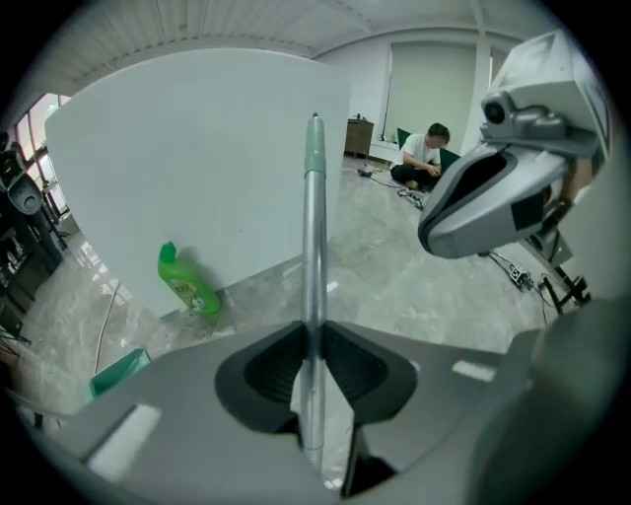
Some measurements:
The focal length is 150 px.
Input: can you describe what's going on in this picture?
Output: a gripper with black fingers is holding a long metal pole in a bright room with a shiny grey floor. there's a big white panel with a green bottle in front of it, and another robot arm on the right. someone in a white top is sitting on the floor in the background.
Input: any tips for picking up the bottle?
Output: keep it upright and don't squeeze too hard
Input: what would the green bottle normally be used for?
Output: holding a liquid, probably a cleaner
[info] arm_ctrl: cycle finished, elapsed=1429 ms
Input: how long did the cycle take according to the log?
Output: 1429 ms
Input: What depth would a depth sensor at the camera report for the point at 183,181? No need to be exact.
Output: 218 mm
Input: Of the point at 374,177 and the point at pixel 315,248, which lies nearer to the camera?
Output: the point at pixel 315,248
